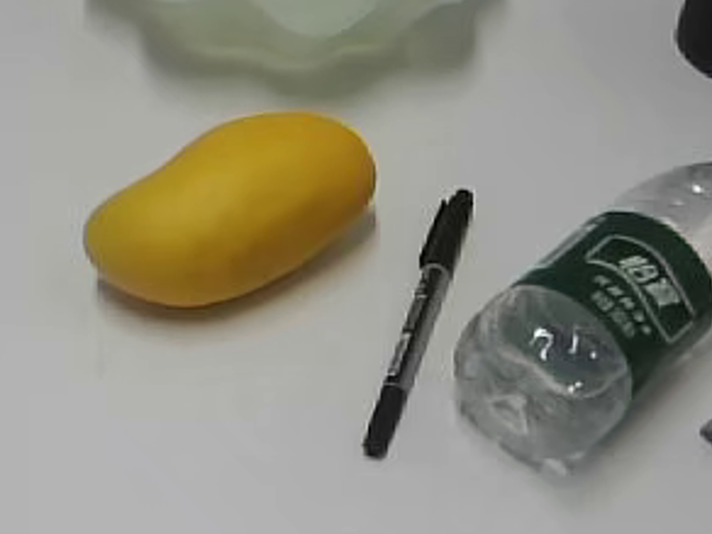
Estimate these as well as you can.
Input: Depth reading at point column 401, row 298?
(a) 177.1cm (b) 91.8cm (c) 47.6cm (d) 24.7cm
Output: (c) 47.6cm
Input: What is the direct line distance between point column 408, row 369 and point column 81, row 210?
(a) 15.9cm (b) 31.9cm
Output: (a) 15.9cm
Input: i need the depth for point column 257, row 445
(a) 42.0cm (b) 87.2cm (c) 20.3cm
Output: (a) 42.0cm
Input: From this vantage point, how far off is point column 81, row 210?
(a) 49.9cm (b) 72.3cm
Output: (a) 49.9cm
Input: How far is point column 564, row 54 beyond point column 359, row 208 as seen from the camera?
(a) 17.4cm (b) 12.2cm
Output: (b) 12.2cm
Input: From this vantage point, how far off is point column 362, row 193?
(a) 47.2cm (b) 5.1cm (c) 10.8cm (d) 22.5cm
Output: (a) 47.2cm
